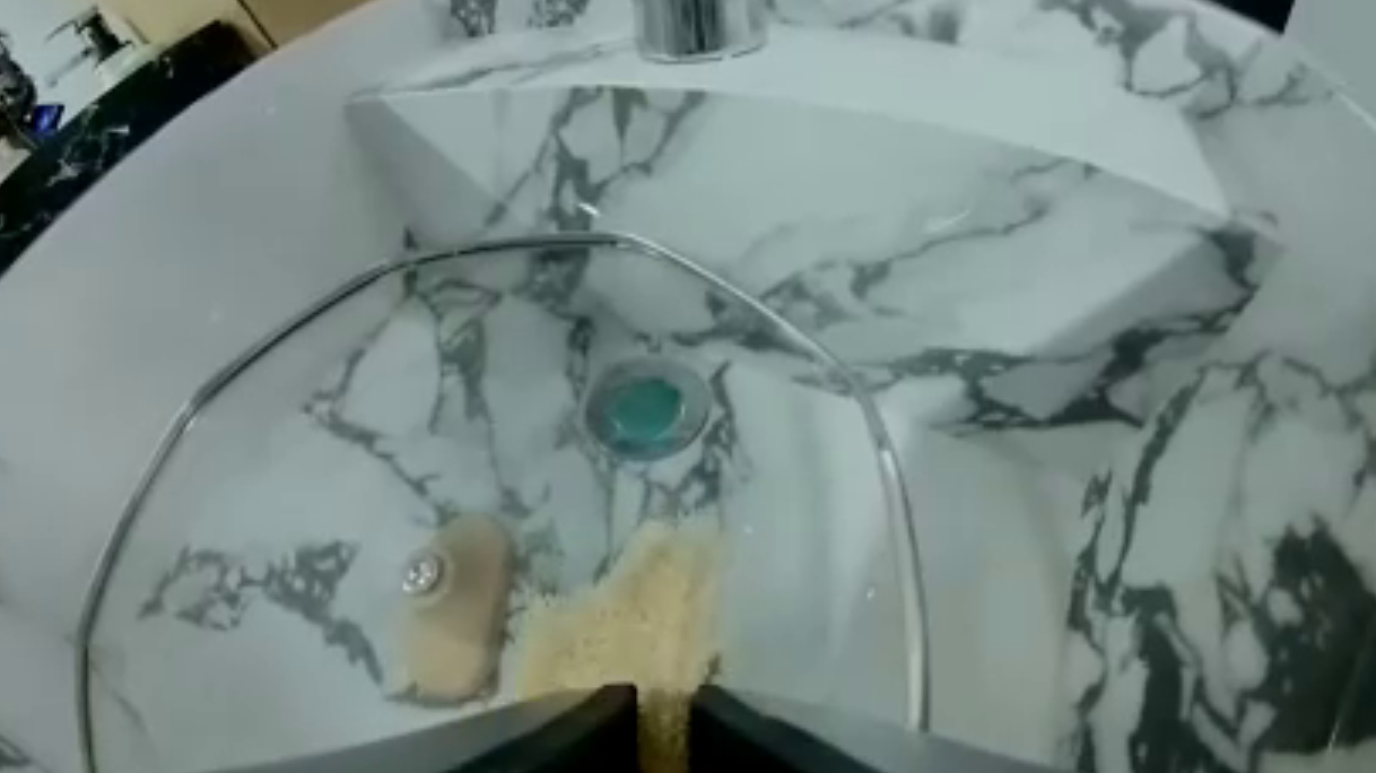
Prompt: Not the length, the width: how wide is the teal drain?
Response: Around 5.8 centimeters.

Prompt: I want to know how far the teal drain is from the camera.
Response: Around 23.8 centimeters.

